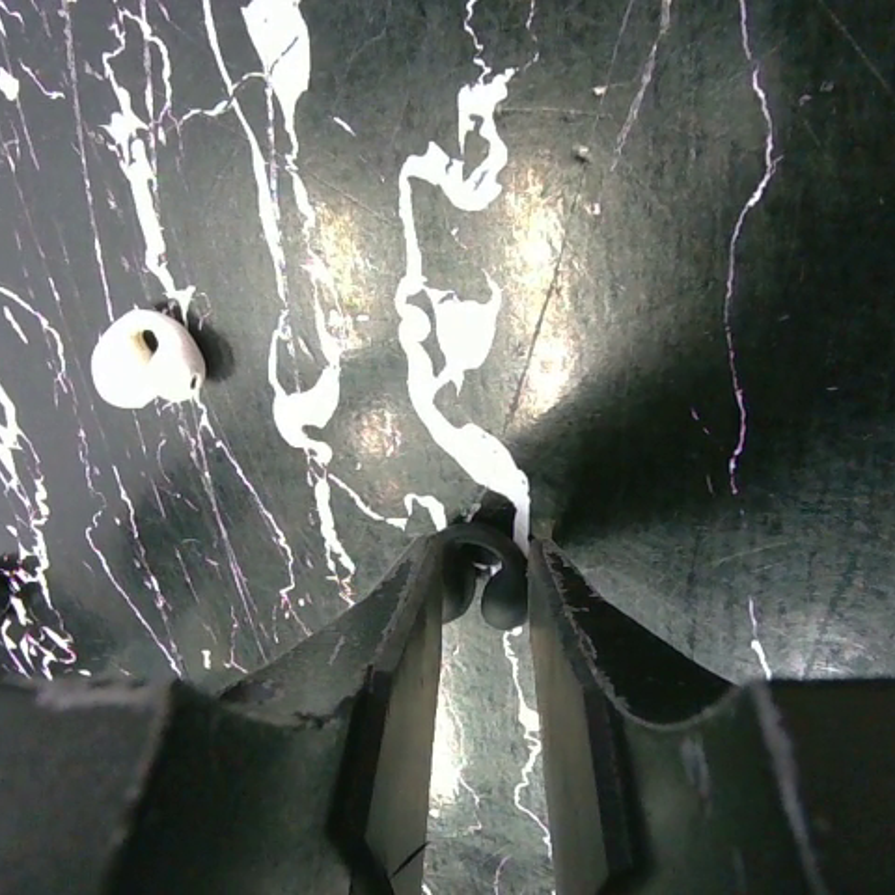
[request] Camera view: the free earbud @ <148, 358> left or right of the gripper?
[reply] Left.
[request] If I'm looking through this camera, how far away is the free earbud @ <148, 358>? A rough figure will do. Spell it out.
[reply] Eighteen centimetres.
